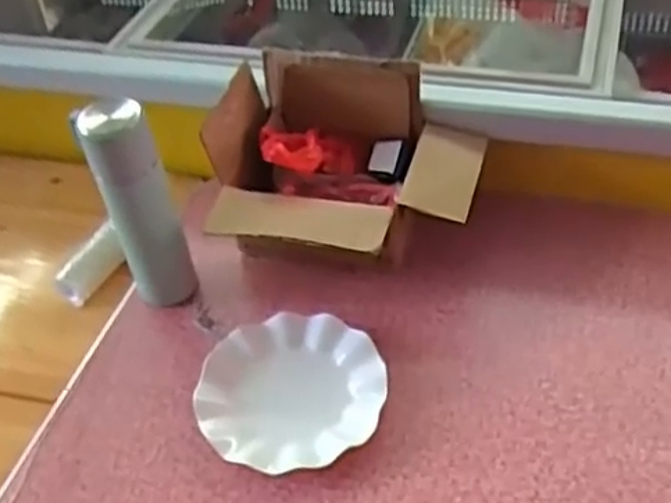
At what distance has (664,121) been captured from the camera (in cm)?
89.9

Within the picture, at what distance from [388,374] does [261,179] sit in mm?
272

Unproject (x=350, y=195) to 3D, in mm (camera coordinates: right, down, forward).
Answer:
(17, -63, 909)

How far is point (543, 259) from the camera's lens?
0.890 meters

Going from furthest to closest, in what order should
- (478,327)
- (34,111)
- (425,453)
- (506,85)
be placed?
(34,111) → (506,85) → (478,327) → (425,453)

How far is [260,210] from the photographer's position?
0.838 m

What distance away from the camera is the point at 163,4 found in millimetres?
1072

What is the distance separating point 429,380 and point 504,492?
0.439 feet

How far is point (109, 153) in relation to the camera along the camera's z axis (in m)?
0.764

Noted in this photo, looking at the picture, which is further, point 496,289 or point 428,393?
point 496,289

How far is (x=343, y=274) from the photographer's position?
0.906 meters

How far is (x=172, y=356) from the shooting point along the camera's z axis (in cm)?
85.8

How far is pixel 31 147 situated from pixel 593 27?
0.787 m

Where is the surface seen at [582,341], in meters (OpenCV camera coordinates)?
(0.251, 0.091, 0.825)

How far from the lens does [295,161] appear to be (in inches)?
33.85

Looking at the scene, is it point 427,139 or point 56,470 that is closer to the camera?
point 56,470

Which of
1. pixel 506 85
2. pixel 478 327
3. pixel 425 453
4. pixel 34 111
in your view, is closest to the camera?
pixel 425 453

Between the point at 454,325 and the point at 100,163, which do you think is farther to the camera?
the point at 454,325

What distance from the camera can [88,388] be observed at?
2.737ft

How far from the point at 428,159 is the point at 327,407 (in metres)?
0.294

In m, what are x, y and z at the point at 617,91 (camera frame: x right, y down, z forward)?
(0.316, -0.180, 0.909)

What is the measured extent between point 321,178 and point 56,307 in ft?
1.107

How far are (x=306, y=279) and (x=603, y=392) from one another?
33.5 cm
